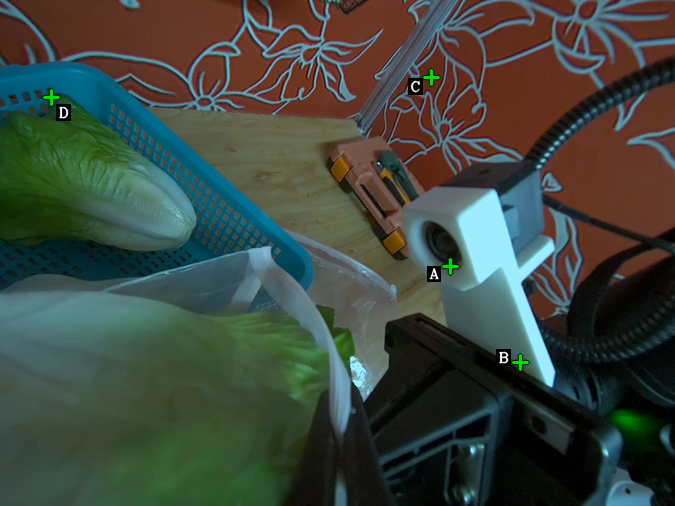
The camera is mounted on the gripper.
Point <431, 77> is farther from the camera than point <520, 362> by 56.6 cm.
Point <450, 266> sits 10.6 cm from the camera.
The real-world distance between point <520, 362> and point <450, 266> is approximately 5.8 cm.
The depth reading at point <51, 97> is 29.6 cm.
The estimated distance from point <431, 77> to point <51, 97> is 71.2 cm.
